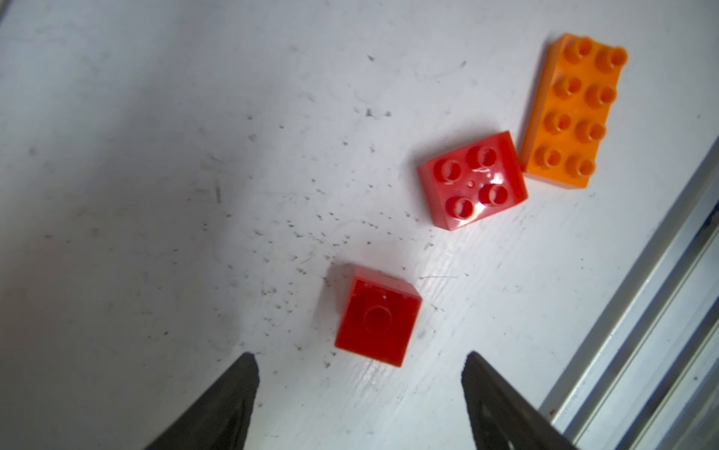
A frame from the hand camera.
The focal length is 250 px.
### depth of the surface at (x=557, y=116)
That's 11.6 cm.

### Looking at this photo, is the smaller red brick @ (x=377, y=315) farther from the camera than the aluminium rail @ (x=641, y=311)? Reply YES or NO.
NO

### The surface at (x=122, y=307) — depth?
I'd estimate 13.3 cm.

